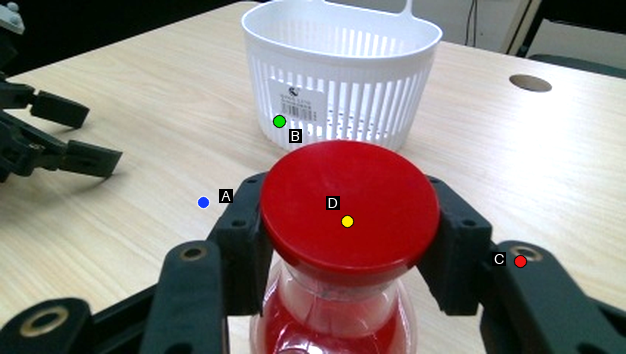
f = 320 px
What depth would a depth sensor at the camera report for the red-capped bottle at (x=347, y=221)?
65 mm

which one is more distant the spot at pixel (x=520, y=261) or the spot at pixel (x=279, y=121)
The spot at pixel (x=279, y=121)

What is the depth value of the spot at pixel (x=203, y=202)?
247 mm

